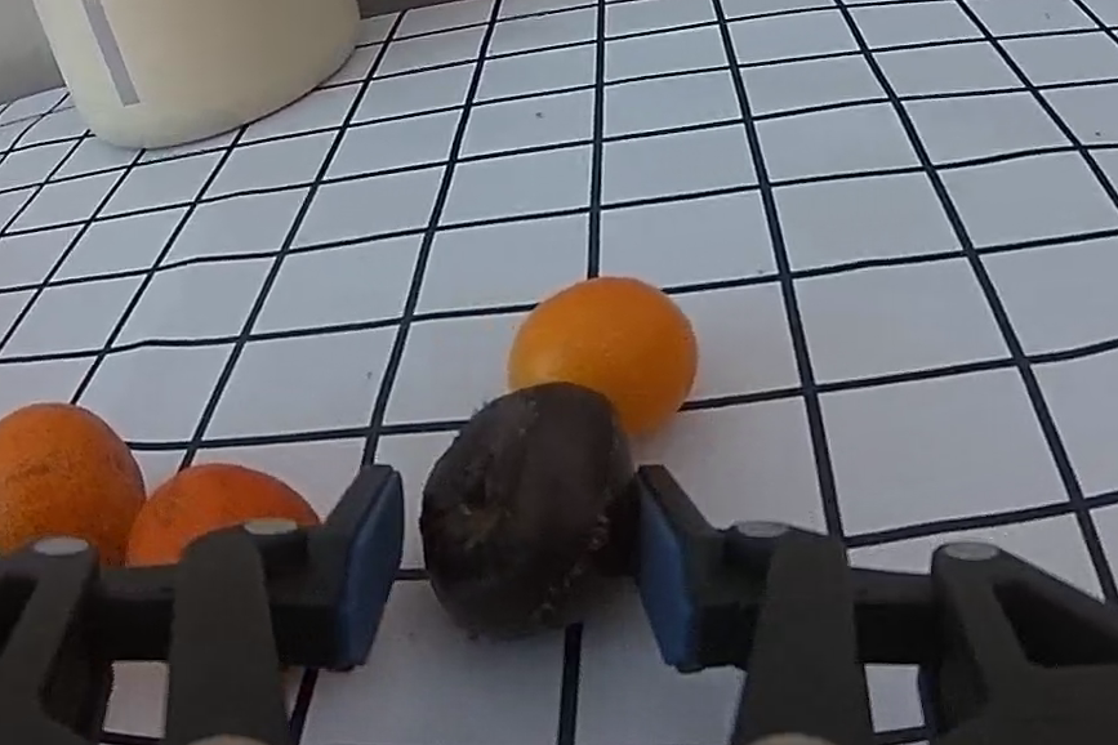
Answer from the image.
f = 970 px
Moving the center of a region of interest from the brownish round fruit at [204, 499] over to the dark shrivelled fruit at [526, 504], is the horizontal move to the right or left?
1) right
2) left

1) right

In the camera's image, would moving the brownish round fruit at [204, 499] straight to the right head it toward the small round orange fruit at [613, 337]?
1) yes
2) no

1) yes

